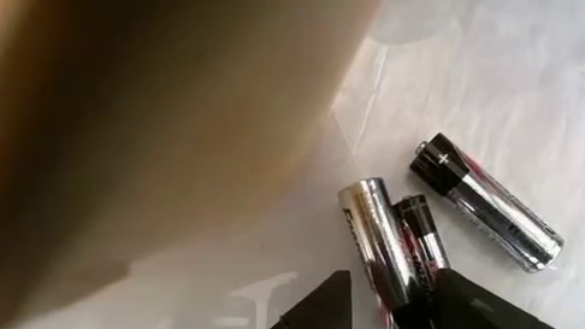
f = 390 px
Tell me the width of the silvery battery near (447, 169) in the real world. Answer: Looks like 0.6in.
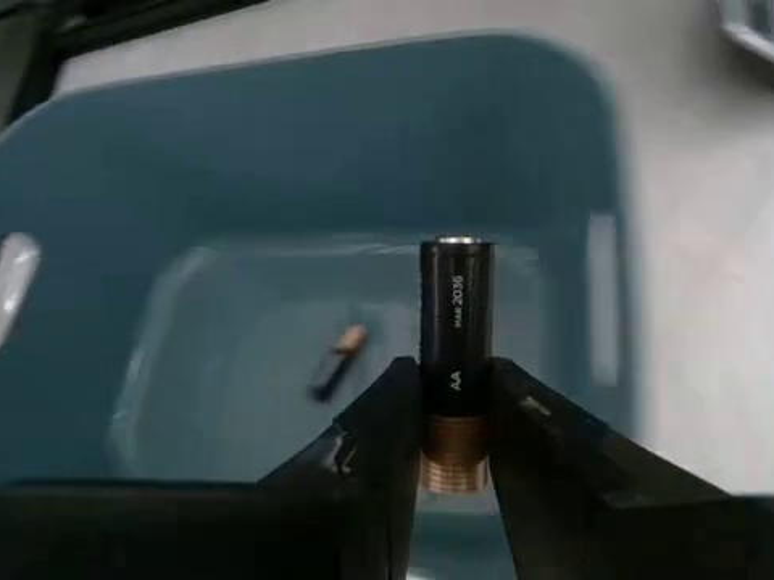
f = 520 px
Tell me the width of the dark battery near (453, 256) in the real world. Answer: Looks like 0.5in.
